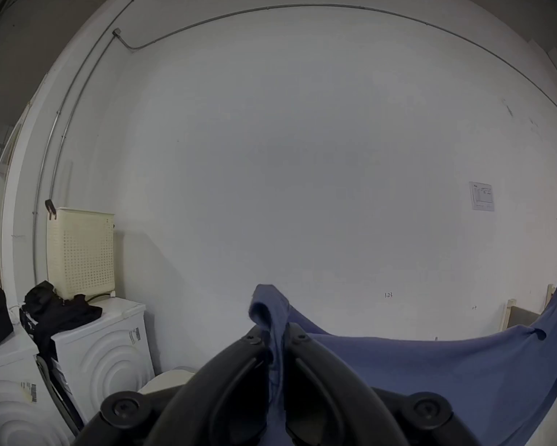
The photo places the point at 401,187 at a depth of 96.6 cm.
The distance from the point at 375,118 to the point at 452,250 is 87.3 cm.
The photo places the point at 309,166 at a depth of 103.0 cm.
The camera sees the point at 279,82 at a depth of 109.4 cm.
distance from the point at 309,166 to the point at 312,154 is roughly 7.0 cm
